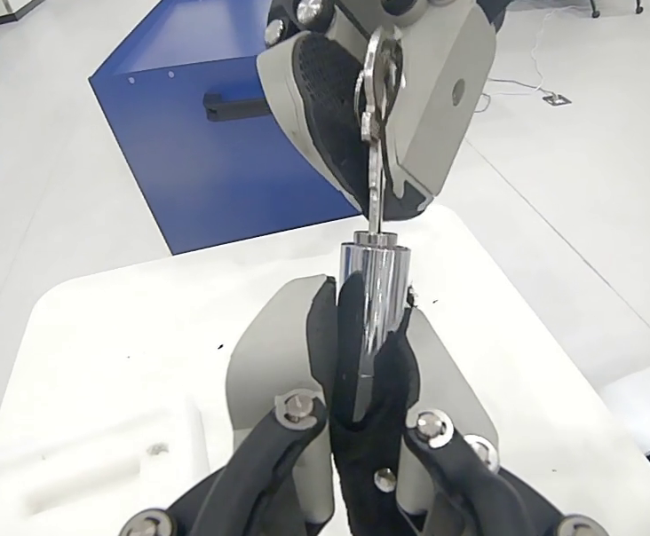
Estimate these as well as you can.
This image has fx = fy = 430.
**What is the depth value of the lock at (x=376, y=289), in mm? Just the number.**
117

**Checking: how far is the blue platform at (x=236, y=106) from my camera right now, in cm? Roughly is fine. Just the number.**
58

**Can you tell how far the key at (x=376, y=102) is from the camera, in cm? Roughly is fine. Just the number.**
11

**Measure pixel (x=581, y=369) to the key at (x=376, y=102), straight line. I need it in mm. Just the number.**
1219

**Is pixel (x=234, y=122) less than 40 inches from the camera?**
Yes

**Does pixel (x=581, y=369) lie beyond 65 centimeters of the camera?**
Yes

